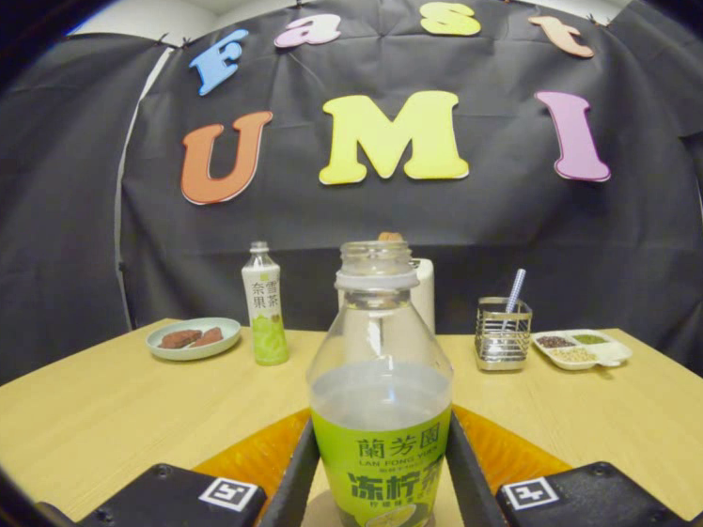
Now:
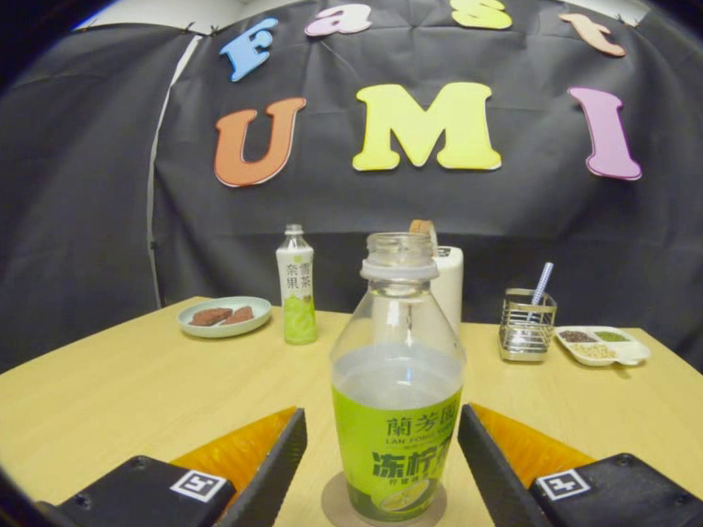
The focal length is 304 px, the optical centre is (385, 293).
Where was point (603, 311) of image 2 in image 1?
[579, 314]
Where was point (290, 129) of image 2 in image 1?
[257, 143]
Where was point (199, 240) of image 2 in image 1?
[167, 259]
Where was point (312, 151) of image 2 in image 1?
[278, 166]
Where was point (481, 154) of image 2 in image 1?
[449, 163]
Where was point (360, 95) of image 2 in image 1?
[327, 107]
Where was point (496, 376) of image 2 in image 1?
[475, 387]
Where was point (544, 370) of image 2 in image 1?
[524, 378]
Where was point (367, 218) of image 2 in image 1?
[334, 233]
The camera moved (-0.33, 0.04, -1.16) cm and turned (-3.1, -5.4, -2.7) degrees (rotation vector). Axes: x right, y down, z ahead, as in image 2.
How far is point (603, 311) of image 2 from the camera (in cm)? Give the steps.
Match in image 1: (579, 314)
Lens distortion: too large to triangulate
Depth ≈ 57.6 cm
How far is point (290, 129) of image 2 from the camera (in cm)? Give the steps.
Match in image 1: (257, 143)
Lens distortion: too large to triangulate
Depth ≈ 66.8 cm
